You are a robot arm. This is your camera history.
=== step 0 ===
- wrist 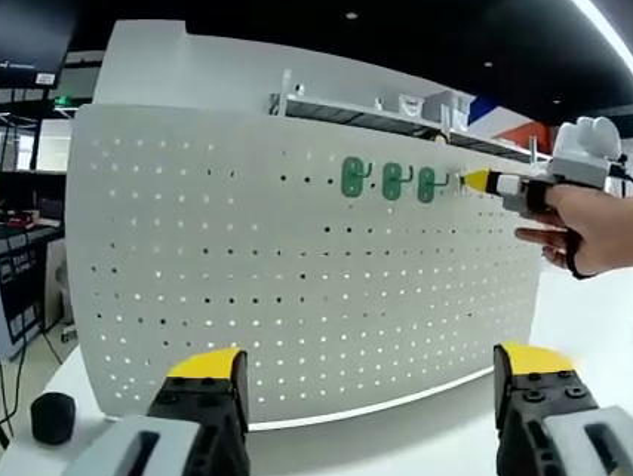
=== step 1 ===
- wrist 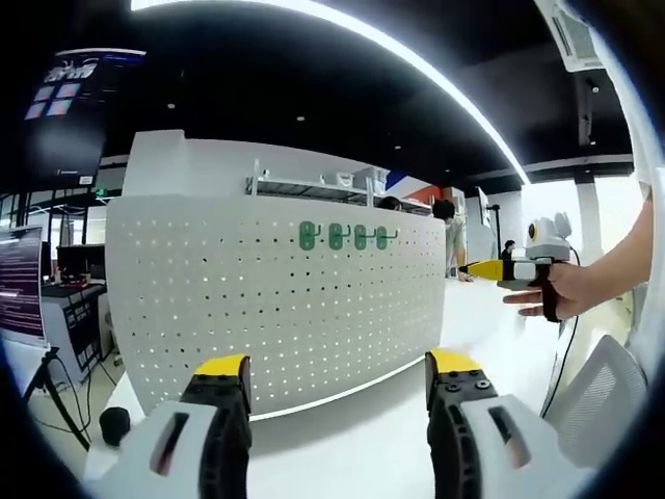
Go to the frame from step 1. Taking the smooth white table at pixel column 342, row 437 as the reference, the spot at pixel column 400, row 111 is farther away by 2.0 meters.
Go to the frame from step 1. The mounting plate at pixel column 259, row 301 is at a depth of 0.3 meters.
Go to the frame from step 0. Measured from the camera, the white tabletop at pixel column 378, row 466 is 0.3 meters away.
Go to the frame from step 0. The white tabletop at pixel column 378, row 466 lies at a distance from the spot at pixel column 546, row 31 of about 3.4 meters.
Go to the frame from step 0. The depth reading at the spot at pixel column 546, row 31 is 1.9 meters.
